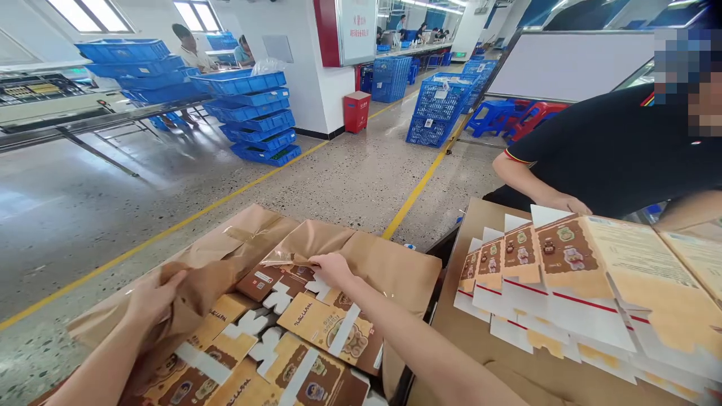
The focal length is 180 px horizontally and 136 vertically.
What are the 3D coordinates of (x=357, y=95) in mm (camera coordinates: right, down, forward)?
(1, -1596, 1952)

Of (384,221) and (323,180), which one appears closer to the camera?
(384,221)

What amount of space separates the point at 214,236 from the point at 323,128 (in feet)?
6.13

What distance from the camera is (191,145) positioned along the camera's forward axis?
2423 mm

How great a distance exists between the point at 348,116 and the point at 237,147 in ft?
4.40

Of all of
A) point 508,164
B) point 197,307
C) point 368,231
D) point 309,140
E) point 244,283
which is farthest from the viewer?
point 309,140

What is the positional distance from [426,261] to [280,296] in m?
0.34

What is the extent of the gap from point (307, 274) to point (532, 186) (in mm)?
773

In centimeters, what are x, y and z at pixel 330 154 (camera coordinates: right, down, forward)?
(-30.6, -75.5, 202.6)

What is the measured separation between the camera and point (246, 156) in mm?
1819

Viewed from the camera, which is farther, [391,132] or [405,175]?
[391,132]

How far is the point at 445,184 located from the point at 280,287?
71.39 inches

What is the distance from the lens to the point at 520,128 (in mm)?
2204

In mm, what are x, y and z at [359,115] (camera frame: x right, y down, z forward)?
(30, -1411, 2110)

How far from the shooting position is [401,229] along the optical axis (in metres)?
1.34

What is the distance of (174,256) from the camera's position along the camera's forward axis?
617mm

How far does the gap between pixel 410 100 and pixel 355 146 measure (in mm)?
2748

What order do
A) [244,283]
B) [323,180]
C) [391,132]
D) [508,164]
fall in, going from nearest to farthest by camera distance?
[244,283]
[508,164]
[323,180]
[391,132]

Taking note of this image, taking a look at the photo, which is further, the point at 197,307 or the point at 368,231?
the point at 368,231

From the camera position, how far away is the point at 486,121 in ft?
7.72

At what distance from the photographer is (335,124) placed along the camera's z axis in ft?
7.02

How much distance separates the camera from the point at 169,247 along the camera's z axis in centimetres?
134.9

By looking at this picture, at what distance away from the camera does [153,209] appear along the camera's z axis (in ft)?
5.30
